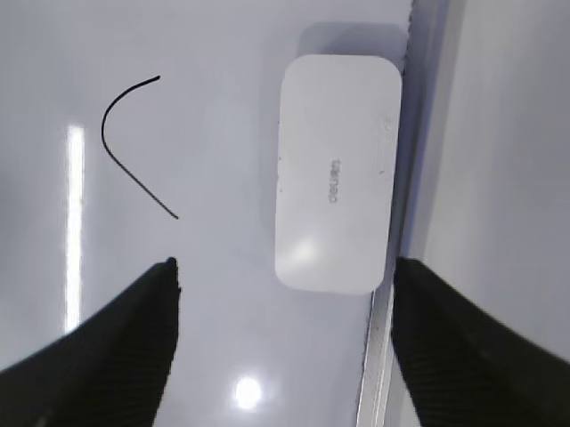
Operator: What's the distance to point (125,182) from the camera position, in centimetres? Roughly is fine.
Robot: 28 cm.
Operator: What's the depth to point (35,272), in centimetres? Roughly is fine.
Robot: 30 cm.
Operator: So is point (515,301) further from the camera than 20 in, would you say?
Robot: Nope.
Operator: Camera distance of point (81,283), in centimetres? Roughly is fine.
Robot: 30 cm.
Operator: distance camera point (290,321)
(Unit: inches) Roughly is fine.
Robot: 11 in.
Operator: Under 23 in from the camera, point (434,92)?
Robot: Yep.
